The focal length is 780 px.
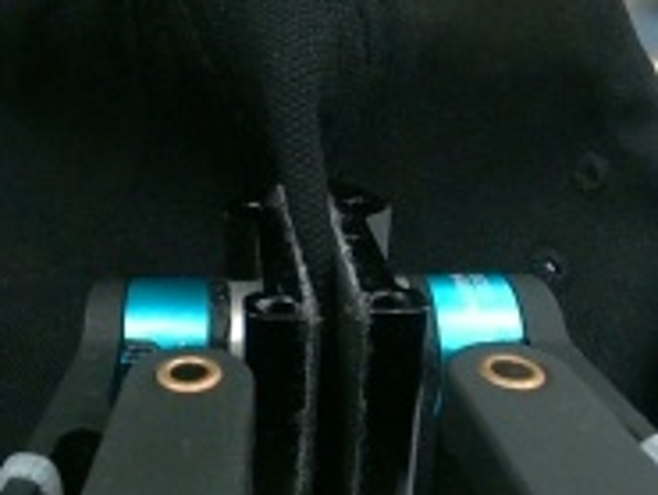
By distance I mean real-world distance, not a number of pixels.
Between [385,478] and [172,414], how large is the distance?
0.033m

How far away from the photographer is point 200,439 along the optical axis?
6.3cm

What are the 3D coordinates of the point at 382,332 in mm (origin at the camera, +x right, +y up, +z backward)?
(5, -9, -82)

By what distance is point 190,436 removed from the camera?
6.3 cm

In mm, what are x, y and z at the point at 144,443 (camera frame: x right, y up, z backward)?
(-15, -16, -62)

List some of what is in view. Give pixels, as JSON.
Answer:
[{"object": "cap", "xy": [268, 23]}]

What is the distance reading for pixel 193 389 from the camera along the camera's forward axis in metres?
0.069

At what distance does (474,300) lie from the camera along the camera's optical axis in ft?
0.286

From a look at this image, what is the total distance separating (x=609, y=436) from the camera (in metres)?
0.068

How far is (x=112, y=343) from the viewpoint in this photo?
80 mm

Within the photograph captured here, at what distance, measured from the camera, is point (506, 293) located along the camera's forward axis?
0.291 ft

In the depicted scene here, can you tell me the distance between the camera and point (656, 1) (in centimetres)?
281.7
